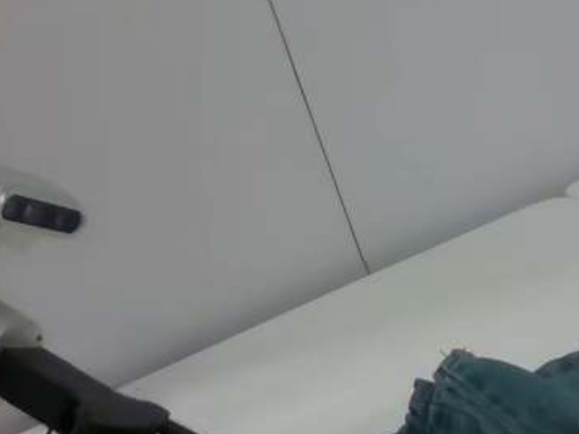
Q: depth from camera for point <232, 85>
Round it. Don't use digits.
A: Thirty-five inches
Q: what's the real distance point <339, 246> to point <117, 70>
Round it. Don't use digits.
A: Ten inches
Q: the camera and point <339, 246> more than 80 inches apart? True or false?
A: False
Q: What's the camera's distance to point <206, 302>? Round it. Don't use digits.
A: Thirty-six inches
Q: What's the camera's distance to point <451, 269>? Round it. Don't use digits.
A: Thirty-four inches
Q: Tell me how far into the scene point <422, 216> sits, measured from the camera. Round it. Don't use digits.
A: Thirty-eight inches
